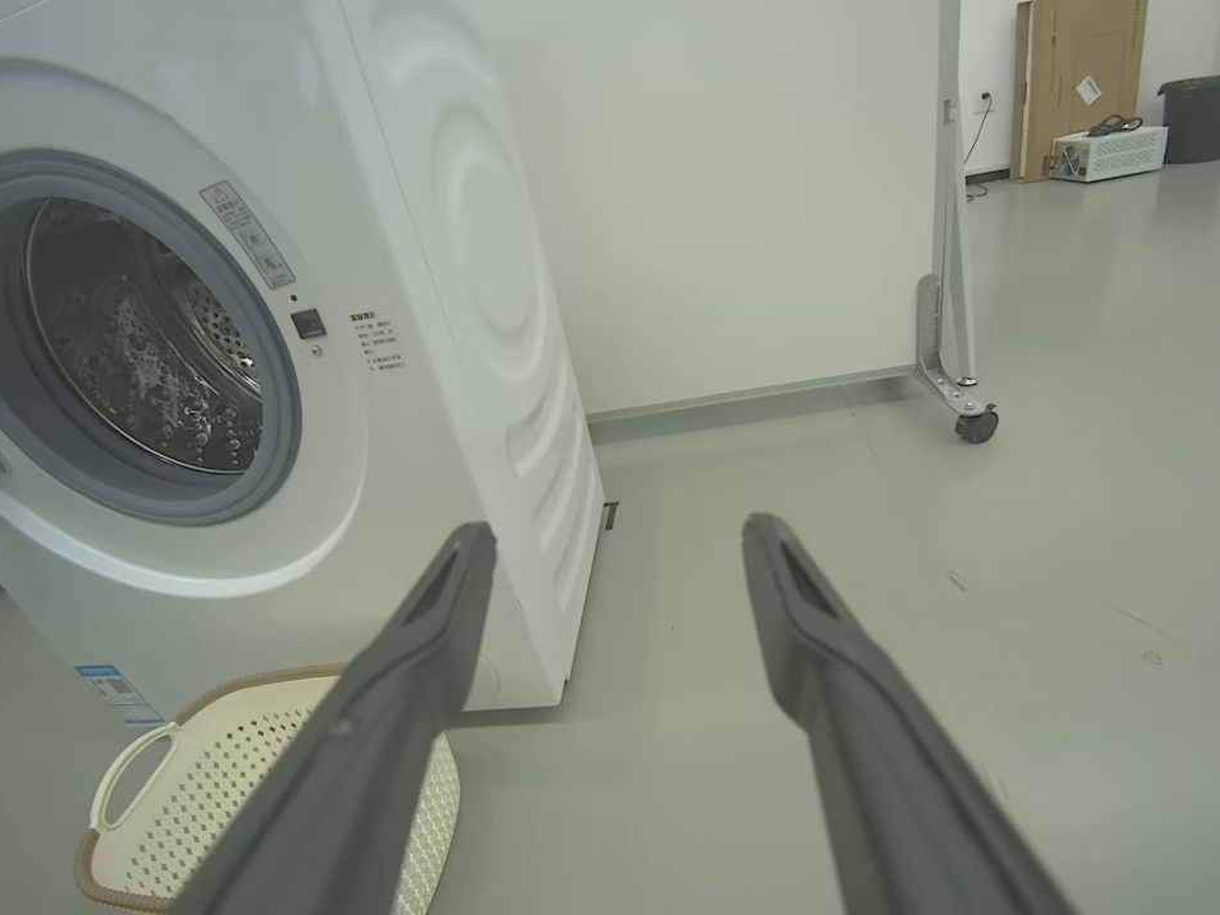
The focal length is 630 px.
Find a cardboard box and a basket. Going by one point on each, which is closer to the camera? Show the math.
Cardboard box: at (1077, 74), depth ≈ 216.8 cm
Basket: at (140, 855), depth ≈ 52.2 cm
Depths: 52.2 < 216.8
Answer: basket
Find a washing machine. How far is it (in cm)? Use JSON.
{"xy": [191, 341], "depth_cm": 73.6}
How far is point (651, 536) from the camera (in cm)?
95.0
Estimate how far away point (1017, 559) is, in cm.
75.8
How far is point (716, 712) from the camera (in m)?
0.65
